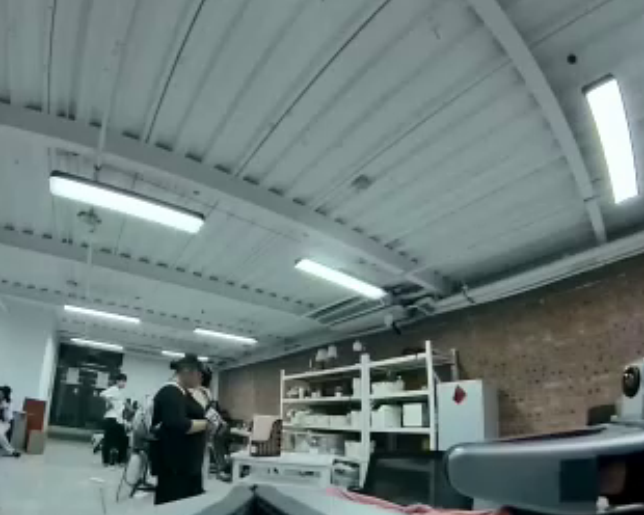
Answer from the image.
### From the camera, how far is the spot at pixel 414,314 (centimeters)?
Maybe 434.0 cm.

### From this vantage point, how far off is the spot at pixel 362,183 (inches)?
Somewhere near 103.3 in.

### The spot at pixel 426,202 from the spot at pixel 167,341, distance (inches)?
Just about 195.1 in.

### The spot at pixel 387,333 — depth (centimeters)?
Close to 475.3 cm.

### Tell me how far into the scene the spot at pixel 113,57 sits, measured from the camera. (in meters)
I'd say 1.455 m.

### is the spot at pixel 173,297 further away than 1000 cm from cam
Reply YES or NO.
NO

